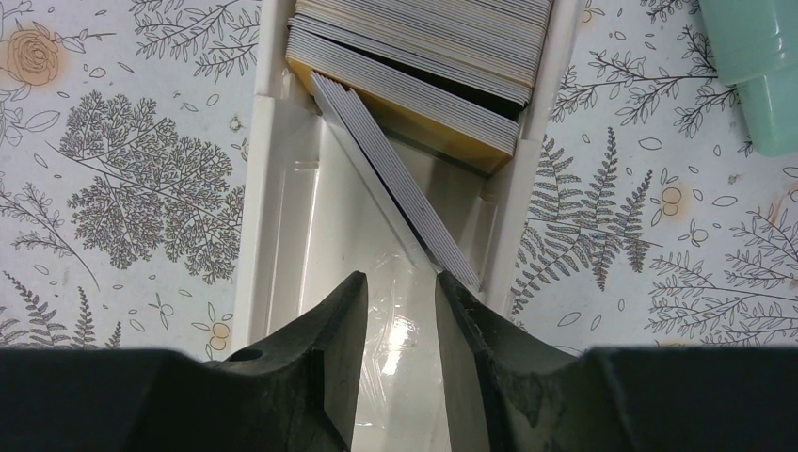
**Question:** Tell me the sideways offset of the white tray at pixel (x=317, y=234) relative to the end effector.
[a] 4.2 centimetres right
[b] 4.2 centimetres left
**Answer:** [b]

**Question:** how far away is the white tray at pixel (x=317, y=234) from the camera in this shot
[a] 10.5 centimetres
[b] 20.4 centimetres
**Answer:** [b]

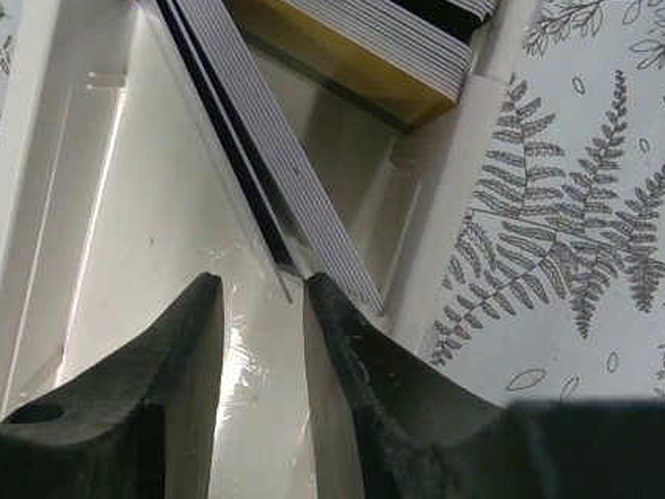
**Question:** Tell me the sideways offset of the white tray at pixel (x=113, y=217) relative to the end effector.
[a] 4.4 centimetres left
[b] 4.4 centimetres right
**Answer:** [a]

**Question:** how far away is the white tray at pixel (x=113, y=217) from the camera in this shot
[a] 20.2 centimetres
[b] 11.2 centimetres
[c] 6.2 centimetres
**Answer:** [a]

